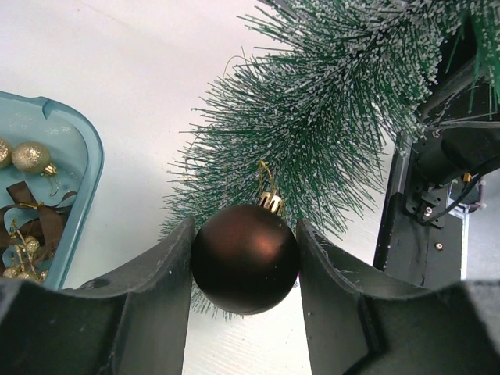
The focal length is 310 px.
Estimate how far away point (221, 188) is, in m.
0.191
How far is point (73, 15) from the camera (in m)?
0.491
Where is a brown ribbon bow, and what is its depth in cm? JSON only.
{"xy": [45, 228], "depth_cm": 32.3}
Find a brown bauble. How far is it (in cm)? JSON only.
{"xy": [245, 255], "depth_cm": 11.9}
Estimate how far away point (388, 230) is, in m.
0.453
